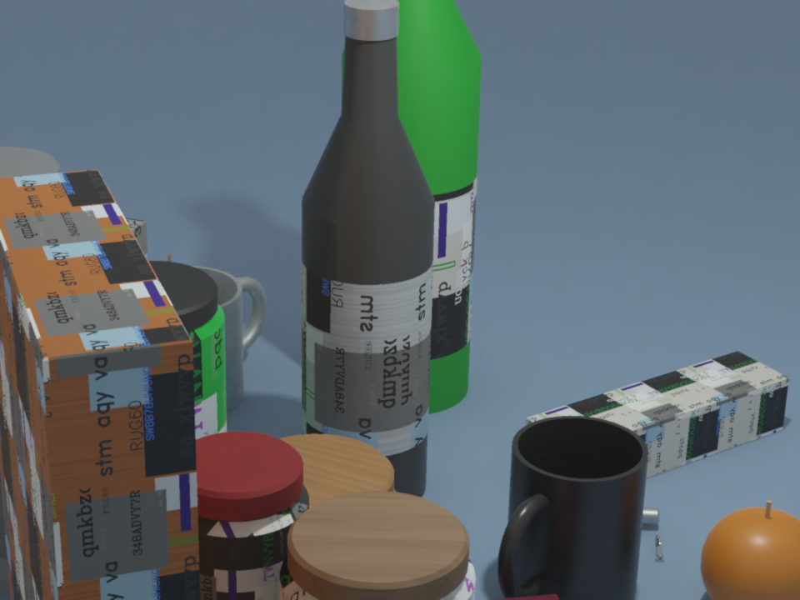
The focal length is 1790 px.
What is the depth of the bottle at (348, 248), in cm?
101.9
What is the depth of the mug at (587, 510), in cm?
94.1
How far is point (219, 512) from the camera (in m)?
0.791
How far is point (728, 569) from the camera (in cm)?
94.5
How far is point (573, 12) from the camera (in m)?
2.116
